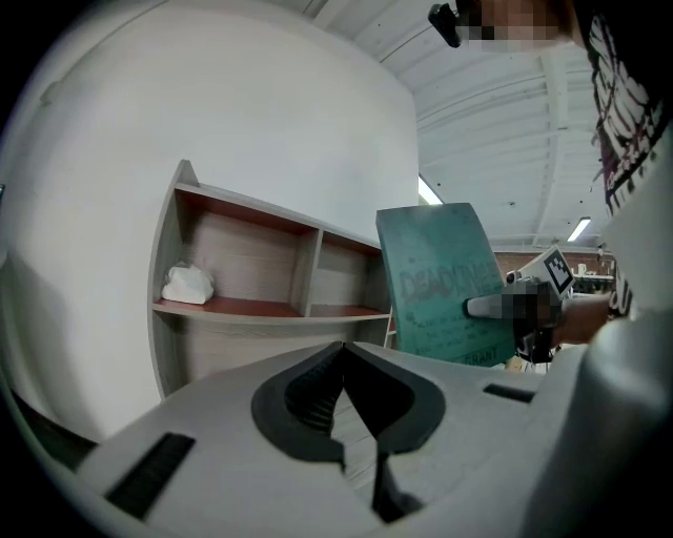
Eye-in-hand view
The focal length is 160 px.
At which pixel can you see a book, and how far away, in inches? (Use null if it's out of view.)
=> [447, 284], 7.2 inches
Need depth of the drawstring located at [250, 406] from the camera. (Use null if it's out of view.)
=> null
